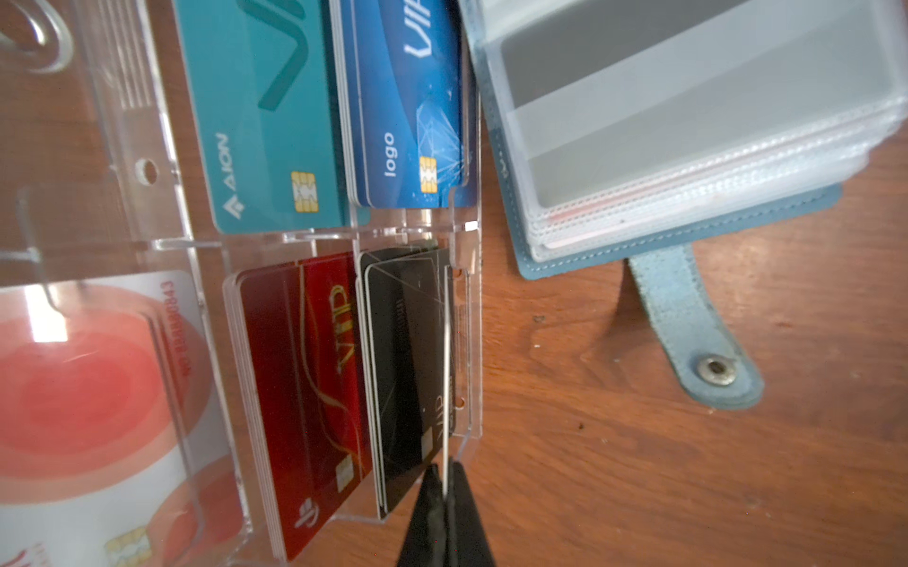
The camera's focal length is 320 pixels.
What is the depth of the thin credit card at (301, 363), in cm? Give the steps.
True size: about 8.7 cm
Endpoints: (292, 262), (317, 531)
Size in pixels = sqrt((317 - 292)^2 + (531 - 262)^2) = 270 px
Distance from the camera = focal length * true size / size in pixels = 320 * 8.7 / 270 = 10.3 cm
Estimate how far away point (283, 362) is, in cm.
9.4
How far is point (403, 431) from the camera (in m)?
0.120
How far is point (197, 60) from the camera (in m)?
0.075
